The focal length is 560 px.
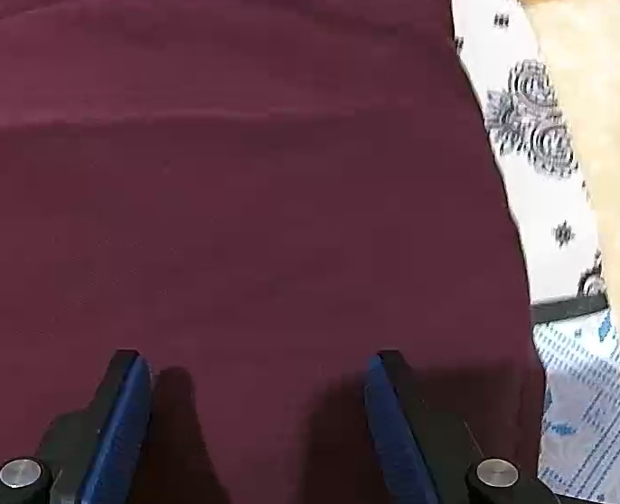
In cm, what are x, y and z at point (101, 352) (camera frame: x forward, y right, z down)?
(14.0, -5.5, 2.7)

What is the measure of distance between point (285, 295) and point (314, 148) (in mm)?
48

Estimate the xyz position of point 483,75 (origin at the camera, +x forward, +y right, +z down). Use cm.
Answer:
(18.6, 6.3, -6.2)

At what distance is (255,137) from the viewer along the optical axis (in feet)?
0.55

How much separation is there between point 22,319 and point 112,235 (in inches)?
1.43

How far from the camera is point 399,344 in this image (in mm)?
147

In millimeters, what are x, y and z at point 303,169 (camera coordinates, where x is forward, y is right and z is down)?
(166, -2, -25)

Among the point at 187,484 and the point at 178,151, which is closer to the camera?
the point at 187,484

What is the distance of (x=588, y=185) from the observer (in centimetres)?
17.1

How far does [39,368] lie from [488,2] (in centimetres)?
20.4

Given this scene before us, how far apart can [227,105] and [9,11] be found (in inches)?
4.54

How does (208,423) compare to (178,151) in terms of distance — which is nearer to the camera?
(208,423)

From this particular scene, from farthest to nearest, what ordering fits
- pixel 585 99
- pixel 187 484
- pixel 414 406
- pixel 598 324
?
pixel 585 99, pixel 598 324, pixel 187 484, pixel 414 406

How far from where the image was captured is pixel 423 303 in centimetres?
15.3

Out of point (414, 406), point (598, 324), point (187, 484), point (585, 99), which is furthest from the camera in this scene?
point (585, 99)

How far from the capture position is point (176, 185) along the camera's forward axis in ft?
0.53

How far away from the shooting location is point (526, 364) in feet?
0.49

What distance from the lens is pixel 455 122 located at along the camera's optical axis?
0.18 m

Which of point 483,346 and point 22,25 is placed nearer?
point 483,346

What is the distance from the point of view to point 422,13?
0.19 meters

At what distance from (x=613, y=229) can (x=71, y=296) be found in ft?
0.56

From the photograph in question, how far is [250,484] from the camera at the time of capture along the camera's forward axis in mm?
130

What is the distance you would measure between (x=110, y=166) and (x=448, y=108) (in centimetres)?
11.2
